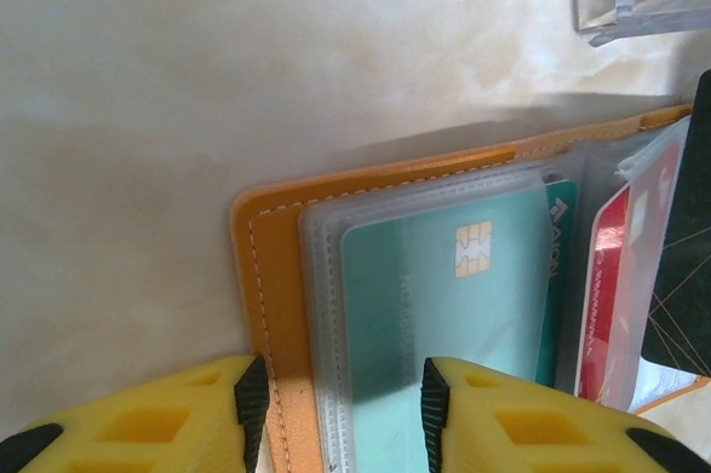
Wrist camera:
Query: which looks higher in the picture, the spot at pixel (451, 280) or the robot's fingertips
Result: The spot at pixel (451, 280)
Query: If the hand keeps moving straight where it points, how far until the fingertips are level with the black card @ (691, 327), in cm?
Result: 3.3 centimetres
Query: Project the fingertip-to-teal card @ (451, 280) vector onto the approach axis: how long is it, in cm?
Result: 0.9 centimetres
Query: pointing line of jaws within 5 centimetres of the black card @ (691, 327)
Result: No
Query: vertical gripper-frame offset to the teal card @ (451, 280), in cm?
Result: Up: 1.7 centimetres
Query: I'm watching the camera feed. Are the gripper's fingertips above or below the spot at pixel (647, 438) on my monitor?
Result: Above
